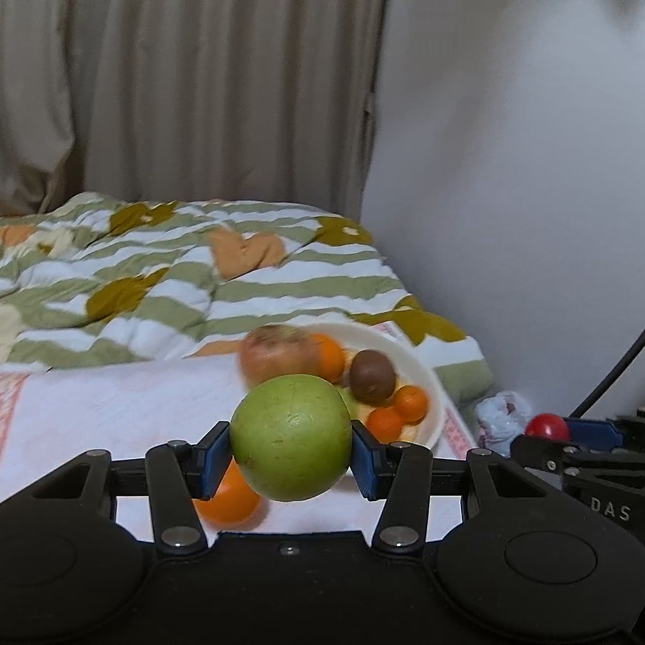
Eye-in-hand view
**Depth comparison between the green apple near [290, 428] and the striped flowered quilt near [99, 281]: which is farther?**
the striped flowered quilt

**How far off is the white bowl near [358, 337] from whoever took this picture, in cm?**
43.0 centimeters

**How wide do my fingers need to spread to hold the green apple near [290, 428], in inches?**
1.7 inches

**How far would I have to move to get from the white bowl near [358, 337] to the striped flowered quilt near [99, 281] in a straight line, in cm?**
66.5 centimeters

